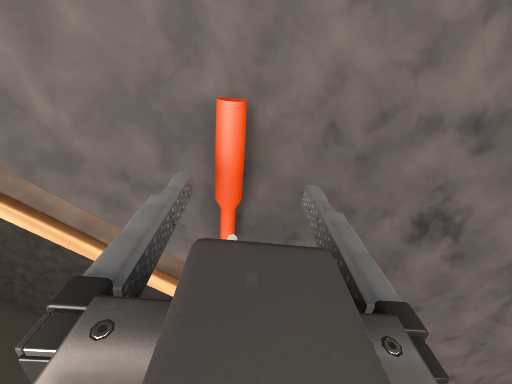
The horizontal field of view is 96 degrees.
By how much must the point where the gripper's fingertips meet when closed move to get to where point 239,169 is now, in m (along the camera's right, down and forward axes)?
(-0.008, -0.016, 0.017)

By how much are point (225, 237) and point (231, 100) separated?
123 mm

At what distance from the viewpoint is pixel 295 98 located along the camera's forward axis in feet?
0.587

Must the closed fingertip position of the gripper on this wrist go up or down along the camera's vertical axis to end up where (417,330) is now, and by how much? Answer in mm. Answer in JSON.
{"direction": "down", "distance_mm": 45}

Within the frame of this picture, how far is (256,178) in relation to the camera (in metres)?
0.209

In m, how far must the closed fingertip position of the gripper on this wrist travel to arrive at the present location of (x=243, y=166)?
0.029

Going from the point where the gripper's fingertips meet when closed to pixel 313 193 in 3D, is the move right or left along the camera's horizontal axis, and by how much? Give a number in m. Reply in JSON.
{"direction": "right", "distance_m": 0.044}

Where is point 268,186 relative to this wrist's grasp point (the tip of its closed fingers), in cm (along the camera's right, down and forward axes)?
(1.7, -0.2, 4.4)

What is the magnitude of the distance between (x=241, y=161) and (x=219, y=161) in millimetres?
17

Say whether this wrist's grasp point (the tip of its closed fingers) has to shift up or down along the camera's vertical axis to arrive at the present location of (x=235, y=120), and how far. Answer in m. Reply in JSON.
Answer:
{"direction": "up", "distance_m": 0.049}

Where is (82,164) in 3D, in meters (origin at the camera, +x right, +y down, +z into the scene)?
(-0.150, -0.024, 0.199)

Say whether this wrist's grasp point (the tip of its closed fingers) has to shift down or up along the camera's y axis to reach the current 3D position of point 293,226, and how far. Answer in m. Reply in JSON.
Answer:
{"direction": "down", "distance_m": 0.038}

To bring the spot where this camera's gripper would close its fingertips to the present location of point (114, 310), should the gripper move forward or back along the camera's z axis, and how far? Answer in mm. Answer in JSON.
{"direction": "back", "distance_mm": 114}

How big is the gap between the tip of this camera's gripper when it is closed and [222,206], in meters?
0.044

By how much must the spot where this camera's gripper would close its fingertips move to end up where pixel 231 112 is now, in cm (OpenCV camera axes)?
(-1.2, -5.3, -0.7)

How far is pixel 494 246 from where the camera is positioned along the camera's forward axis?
25.3 cm

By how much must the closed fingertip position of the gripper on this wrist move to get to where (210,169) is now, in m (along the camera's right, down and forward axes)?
(-0.035, -0.017, 0.035)

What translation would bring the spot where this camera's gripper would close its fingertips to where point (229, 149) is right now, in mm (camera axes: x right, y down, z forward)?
(-15, -29, 5)

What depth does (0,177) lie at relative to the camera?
8.29 inches
